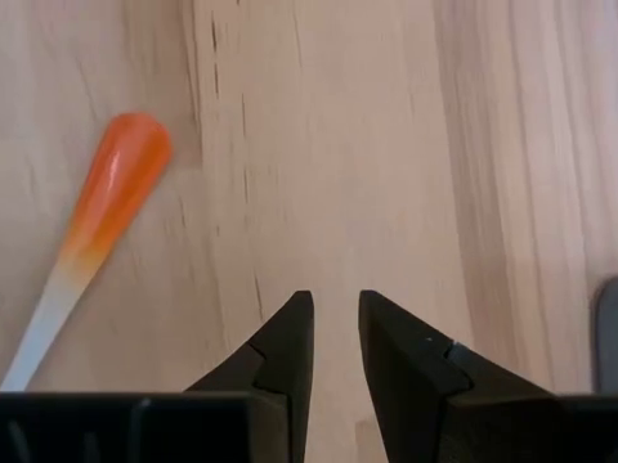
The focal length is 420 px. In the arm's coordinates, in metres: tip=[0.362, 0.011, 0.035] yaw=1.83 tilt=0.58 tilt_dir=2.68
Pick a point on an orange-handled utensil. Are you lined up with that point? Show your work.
Orange-handled utensil: pixel (115, 167)
Where the gripper would land: (280, 292)
Error right in the picture ~ -0.056 m
Error up in the picture ~ 0.040 m
Picture right, in the arm's axes = (cos(yaw), sin(yaw)) = (cos(1.83), sin(1.83)) = (-0.256, 0.967)
Picture up, in the arm's axes = (-sin(yaw), cos(yaw)) = (-0.967, -0.256)
Move = error right * picture right + error up * picture up = -0.056 * (-0.256, 0.967) + 0.040 * (-0.967, -0.256) = (-0.024, -0.064) m
Goal = tip + move = (0.362, 0.011) + (-0.024, -0.064) = (0.338, -0.053) m
Length of the move = sqrt((-0.024)**2 + (-0.064)**2) = 0.068 m
Lined up (within 0.02 m)? 0.068 >= 0.02, so no
